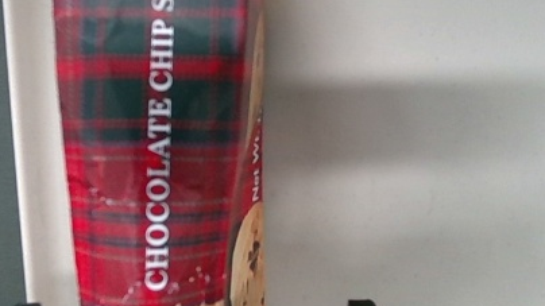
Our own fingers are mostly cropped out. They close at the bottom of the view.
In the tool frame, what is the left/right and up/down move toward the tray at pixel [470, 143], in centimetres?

The gripper should go 9.9 centimetres to the right and 4.5 centimetres up.

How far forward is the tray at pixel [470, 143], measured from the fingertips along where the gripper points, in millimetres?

32 millimetres in the pointing direction.

